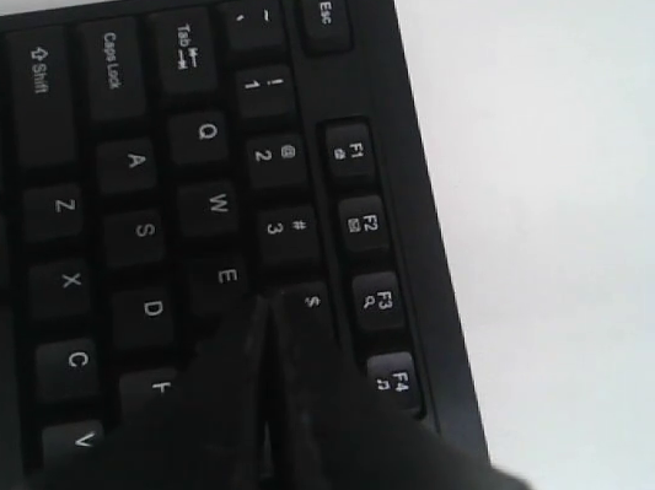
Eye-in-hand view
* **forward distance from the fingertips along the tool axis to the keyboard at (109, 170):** 1.8 inches
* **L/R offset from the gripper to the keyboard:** left by 1.5 inches
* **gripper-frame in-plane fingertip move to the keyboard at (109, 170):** left by 1.5 inches, up by 1.1 inches
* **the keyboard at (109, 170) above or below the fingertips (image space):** above
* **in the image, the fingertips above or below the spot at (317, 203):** below
